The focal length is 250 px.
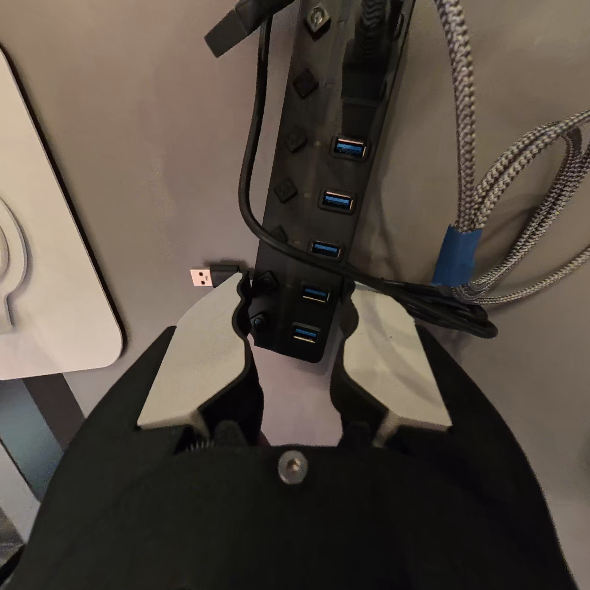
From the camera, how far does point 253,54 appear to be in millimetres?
126

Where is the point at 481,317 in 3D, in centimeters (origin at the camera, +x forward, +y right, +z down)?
(11.1, 8.3, 1.0)

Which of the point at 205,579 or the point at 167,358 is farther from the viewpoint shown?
the point at 167,358

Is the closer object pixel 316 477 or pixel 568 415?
pixel 316 477

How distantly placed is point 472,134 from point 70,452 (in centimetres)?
12.9

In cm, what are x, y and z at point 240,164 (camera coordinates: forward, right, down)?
(14.3, -3.1, -7.5)

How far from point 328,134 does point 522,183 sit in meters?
0.10

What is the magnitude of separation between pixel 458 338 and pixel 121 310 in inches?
9.08

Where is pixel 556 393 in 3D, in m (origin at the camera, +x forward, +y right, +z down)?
(0.148, 0.157, 0.059)

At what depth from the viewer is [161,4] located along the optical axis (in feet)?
0.42

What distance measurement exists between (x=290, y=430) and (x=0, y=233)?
24.7cm

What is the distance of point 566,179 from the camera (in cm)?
11.5

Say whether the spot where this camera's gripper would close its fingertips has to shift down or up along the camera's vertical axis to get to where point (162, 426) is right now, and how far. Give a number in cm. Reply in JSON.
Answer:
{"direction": "down", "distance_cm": 4.2}

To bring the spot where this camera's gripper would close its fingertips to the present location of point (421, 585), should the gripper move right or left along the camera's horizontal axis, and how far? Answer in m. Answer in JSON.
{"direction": "right", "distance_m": 0.018}

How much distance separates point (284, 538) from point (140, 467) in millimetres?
33

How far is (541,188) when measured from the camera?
0.402 feet

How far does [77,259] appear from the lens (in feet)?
0.57

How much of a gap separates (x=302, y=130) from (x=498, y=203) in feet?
0.35

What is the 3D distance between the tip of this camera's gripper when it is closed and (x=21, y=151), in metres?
0.19

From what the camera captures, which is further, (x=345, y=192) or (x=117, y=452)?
(x=345, y=192)

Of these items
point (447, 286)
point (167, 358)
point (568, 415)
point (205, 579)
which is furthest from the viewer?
point (568, 415)

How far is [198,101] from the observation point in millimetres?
137

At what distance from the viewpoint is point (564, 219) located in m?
0.12

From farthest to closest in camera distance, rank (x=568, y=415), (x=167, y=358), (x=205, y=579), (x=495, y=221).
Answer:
(x=568, y=415)
(x=495, y=221)
(x=167, y=358)
(x=205, y=579)

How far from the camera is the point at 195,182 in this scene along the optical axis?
0.490ft

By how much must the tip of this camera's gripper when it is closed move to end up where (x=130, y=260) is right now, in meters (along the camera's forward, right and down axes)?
(0.029, -0.114, -0.013)

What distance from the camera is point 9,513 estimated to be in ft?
0.94
